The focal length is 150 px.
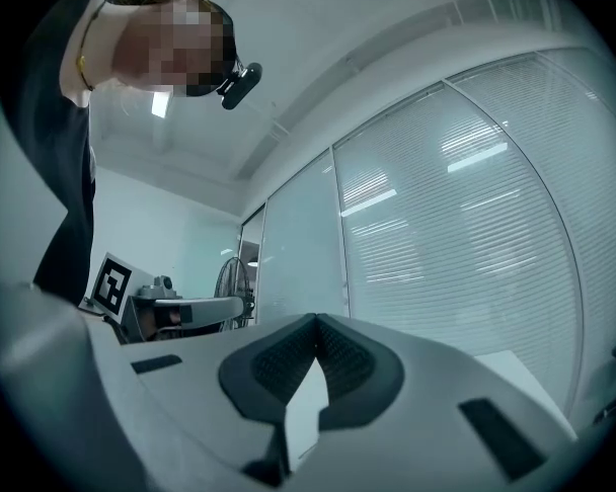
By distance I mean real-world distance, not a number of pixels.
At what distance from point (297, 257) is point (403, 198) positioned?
0.841m

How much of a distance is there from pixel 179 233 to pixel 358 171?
2390 mm

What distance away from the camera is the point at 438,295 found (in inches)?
19.26

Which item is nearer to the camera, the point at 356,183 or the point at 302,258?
the point at 356,183

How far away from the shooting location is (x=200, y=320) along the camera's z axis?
13.6 cm

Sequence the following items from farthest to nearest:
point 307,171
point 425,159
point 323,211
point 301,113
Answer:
point 301,113, point 307,171, point 323,211, point 425,159

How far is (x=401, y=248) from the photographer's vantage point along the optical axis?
0.655 metres

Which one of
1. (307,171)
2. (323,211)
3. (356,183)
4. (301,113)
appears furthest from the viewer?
(301,113)

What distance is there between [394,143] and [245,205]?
2451mm

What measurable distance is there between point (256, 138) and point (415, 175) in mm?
2334

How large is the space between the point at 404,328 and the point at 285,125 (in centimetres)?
278.7

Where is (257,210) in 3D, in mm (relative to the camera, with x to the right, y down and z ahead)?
(-741, -525, 2161)

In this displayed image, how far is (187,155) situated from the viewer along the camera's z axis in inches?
84.55

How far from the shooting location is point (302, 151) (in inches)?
62.16

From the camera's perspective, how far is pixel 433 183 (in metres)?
0.581

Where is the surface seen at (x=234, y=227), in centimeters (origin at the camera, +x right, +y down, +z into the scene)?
(-124.2, -30.9, 244.0)

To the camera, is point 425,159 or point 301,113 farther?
point 301,113

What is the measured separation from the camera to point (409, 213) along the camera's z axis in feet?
2.152

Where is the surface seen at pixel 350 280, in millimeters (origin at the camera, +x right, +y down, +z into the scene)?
(233, 197, 824)

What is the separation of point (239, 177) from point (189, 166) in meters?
0.970

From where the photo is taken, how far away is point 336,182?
1096 millimetres

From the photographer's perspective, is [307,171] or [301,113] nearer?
[307,171]

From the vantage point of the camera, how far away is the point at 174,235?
179.3 centimetres
